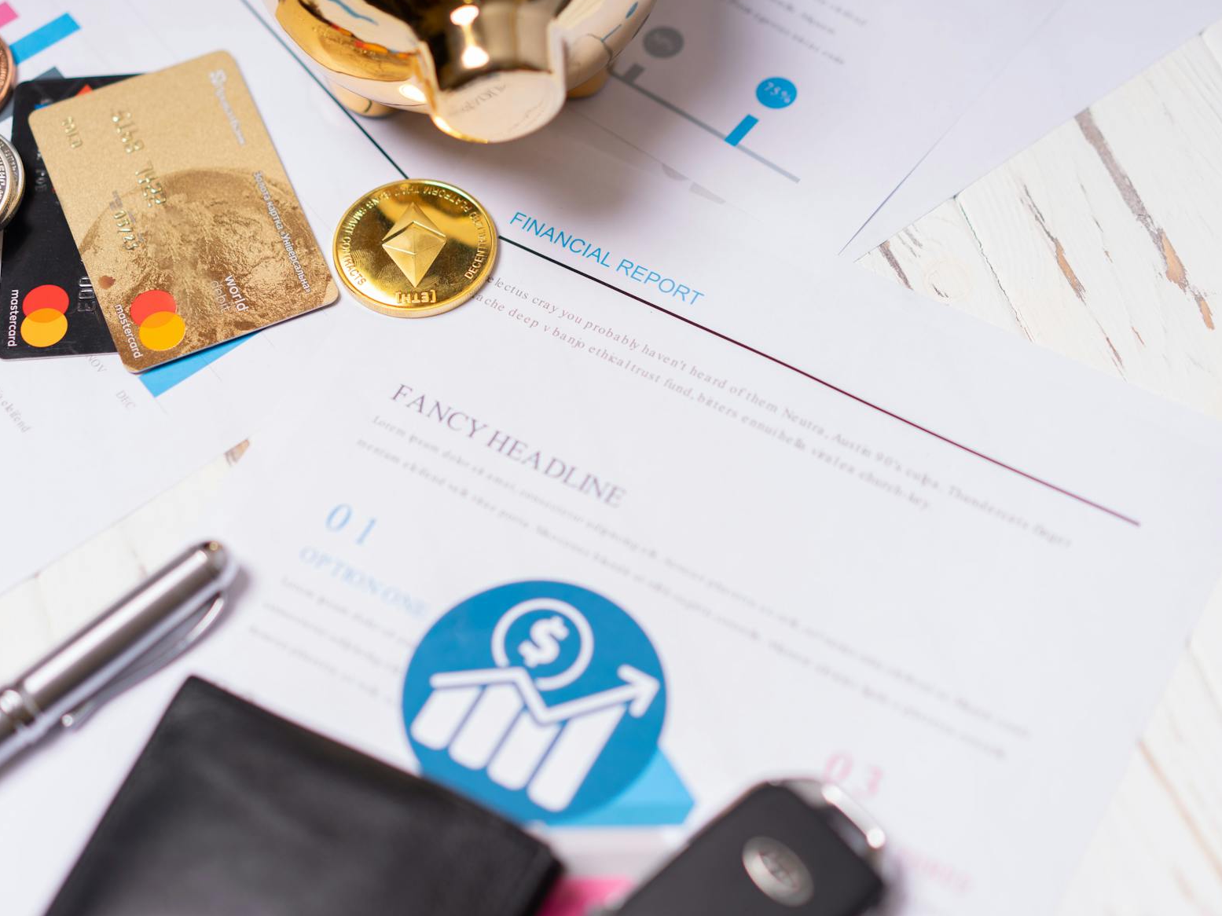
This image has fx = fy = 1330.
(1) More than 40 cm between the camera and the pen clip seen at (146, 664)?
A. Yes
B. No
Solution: B.
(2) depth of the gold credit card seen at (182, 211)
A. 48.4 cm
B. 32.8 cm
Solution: B.
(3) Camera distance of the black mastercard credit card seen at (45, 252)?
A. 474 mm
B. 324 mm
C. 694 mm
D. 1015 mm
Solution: B.
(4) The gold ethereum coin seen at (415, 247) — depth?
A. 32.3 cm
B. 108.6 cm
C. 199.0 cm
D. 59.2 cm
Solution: A.
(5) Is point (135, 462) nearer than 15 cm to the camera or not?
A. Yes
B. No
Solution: B.
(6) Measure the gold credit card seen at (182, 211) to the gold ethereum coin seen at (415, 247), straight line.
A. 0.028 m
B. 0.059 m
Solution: B.
